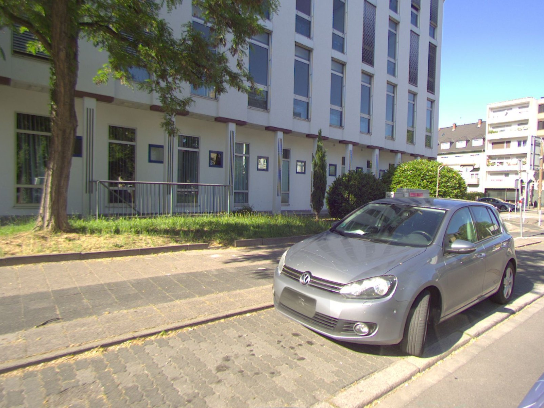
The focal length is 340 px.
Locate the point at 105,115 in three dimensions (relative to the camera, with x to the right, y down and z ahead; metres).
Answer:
(-5.51, -2.82, 11.48)

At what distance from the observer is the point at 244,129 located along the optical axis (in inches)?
583

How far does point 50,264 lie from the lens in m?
5.69

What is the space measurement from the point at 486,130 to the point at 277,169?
66.5m

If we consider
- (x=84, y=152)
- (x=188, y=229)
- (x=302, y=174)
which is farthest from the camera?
(x=302, y=174)

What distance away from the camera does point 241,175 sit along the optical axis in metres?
15.0

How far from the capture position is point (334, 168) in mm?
18580

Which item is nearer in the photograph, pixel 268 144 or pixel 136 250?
pixel 136 250

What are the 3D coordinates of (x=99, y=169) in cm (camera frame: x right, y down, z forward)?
(-568, -111, 1144)

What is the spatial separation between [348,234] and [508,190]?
60.6 meters

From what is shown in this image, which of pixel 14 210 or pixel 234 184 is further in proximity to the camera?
pixel 234 184

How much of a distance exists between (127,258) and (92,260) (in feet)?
1.80

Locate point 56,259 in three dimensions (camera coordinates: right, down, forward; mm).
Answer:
(-3644, 906, 5930)

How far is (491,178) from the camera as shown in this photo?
6063 centimetres

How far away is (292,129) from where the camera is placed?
15091 mm

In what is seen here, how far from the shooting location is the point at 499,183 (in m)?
58.6

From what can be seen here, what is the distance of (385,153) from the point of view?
21379 millimetres

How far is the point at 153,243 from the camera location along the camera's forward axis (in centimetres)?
710

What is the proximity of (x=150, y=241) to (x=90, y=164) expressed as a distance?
444 cm

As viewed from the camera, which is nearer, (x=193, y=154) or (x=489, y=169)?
(x=193, y=154)

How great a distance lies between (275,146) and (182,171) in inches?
158

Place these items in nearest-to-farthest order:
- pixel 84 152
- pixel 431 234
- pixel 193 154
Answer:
pixel 431 234 < pixel 84 152 < pixel 193 154

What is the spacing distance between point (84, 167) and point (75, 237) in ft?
13.1
